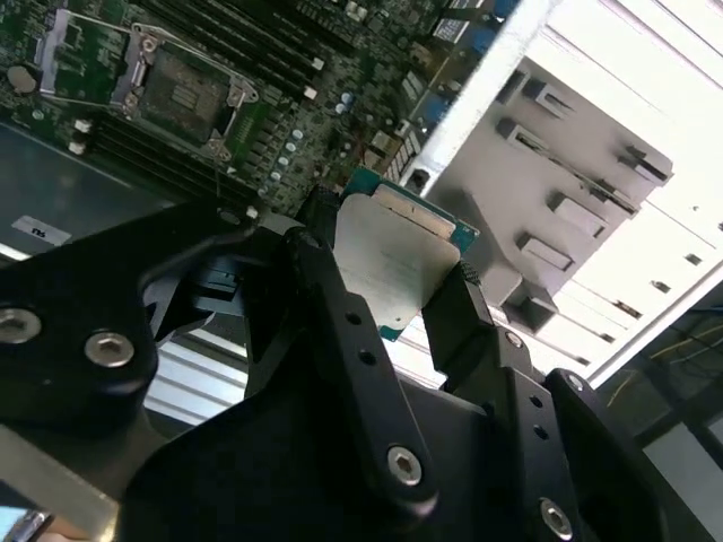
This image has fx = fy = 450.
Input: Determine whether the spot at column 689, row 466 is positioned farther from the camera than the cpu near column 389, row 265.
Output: yes
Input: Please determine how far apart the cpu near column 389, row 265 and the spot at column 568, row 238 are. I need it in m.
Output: ~0.344m
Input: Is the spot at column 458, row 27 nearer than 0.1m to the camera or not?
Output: no
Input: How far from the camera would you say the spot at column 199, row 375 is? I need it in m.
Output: Looks like 0.515m.
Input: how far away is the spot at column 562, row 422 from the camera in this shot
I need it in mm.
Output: Roughly 108mm.
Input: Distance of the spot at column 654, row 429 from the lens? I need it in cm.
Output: 174.6cm, roughly.
